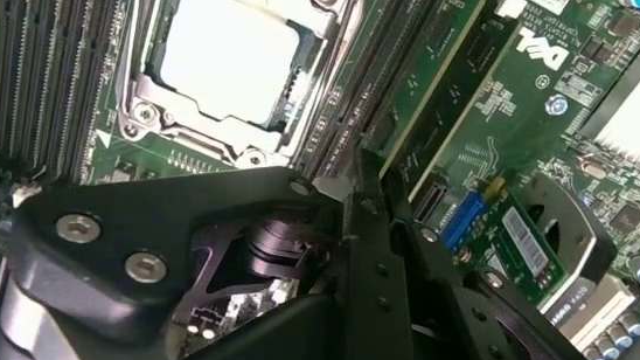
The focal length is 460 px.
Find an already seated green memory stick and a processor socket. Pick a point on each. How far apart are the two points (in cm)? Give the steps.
Already seated green memory stick: at (432, 77), depth ≈ 15.5 cm
Processor socket: at (228, 41), depth ≈ 16.4 cm
Gap across the image ≈ 7.2 cm
Depth gap = 16.4 − 15.5 = 0.9 cm
Straight-line distance = √(gap across the image² + depth gap²) = √(7.2² + 0.9²) = 7.3 cm
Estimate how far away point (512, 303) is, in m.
0.115
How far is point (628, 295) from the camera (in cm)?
20.7
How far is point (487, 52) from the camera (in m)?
0.147
